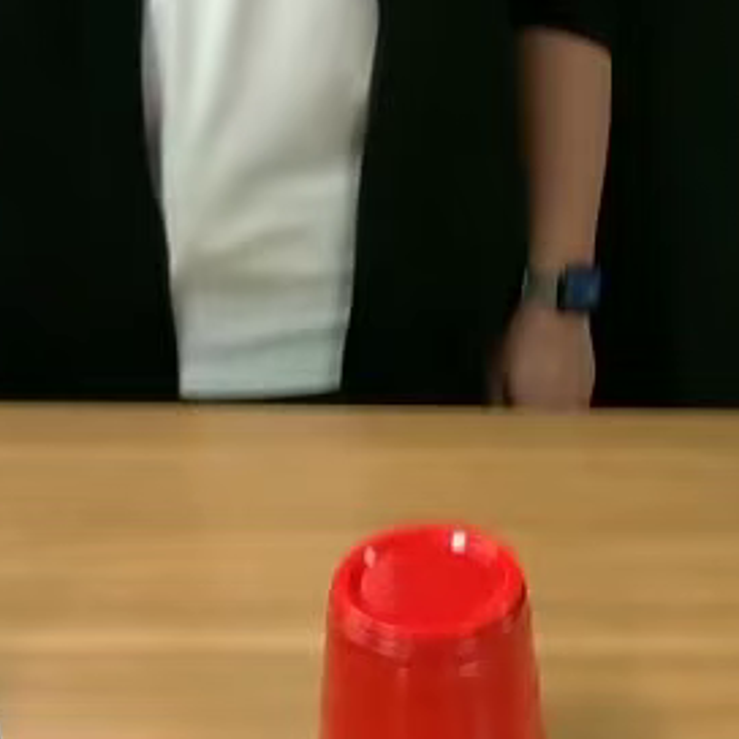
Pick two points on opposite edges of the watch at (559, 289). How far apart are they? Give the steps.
Real size ≈ 5.6 cm
Opposite edges: (523, 289), (601, 289)
Size in pixels = 601 - 523 = 78 px
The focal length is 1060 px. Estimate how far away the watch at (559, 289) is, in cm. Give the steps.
Distance from the camera = focal length * real size / size in pixels = 1060 * 5.6 / 78 = 76.1 cm
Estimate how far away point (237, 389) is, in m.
0.77
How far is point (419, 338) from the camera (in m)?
0.75
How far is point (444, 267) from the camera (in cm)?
73.1
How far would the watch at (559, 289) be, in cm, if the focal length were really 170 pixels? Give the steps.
Distance from the camera = focal length * real size / size in pixels = 170 * 5.6 / 78 = 12.2 cm
